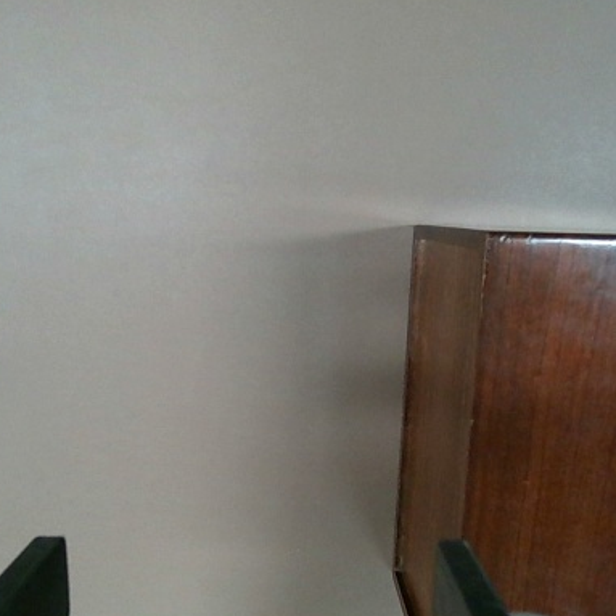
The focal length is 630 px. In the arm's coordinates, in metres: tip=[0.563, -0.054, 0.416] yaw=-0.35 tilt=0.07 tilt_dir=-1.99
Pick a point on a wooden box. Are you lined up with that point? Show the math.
Wooden box: pixel (600, 425)
Where the gripper would land: (280, 333)
Error right in the picture: about 0.197 m
Error up in the picture: about -0.028 m
Picture right, in the arm's axes = (cos(yaw), sin(yaw)) = (cos(-0.35), sin(-0.35)) = (0.939, -0.343)
Picture up, in the arm's axes = (-sin(yaw), cos(yaw)) = (0.343, 0.939)
Move = error right * picture right + error up * picture up = 0.197 * (0.939, -0.343) + (-0.028) * (0.343, 0.939) = (0.175, -0.094) m
New position = tip + move = (0.563, -0.054) + (0.175, -0.094) = (0.738, -0.148) m
Distance to move = sqrt(0.175^2 + (-0.094)^2) = 0.199 m
Lined up (within 0.02 m)? 0.199 >= 0.02, so no
